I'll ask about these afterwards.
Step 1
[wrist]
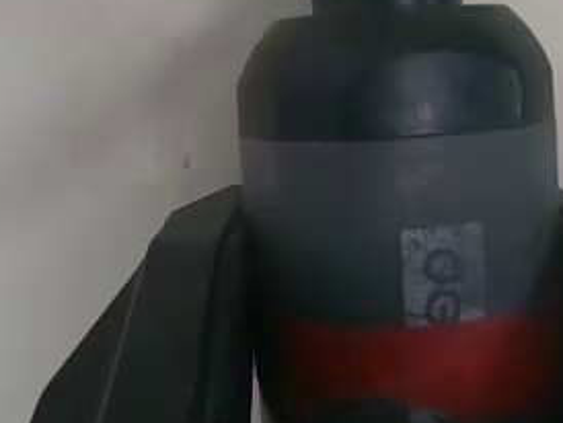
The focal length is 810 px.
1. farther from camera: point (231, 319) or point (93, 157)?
Comparing point (231, 319) with point (93, 157), the object at greater depth is point (93, 157).
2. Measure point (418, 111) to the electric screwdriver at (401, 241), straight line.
A straight line from point (418, 111) to the electric screwdriver at (401, 241) would be 1.2 centimetres long.
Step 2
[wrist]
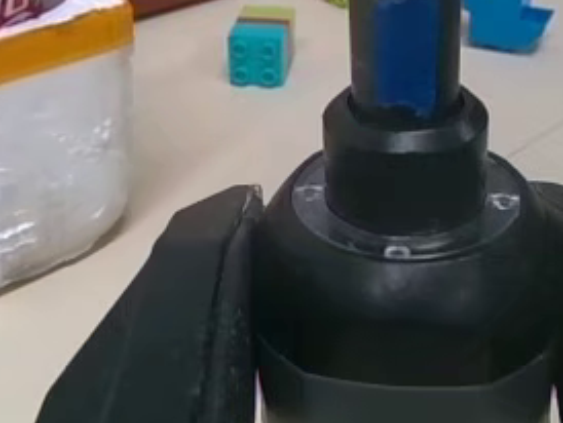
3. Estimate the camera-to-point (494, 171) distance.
The camera is separated from point (494, 171) by 8.7 centimetres.
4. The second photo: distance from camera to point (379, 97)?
Seen from the camera, point (379, 97) lies at a depth of 7.7 centimetres.
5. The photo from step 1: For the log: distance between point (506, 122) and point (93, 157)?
Point (506, 122) and point (93, 157) are 6.5 centimetres apart.
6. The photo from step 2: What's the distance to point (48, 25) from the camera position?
The estimated depth of point (48, 25) from the camera is 27.3 centimetres.
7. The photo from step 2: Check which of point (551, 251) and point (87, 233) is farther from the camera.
Checking point (551, 251) against point (87, 233), the farther from the camera turns out to be point (87, 233).
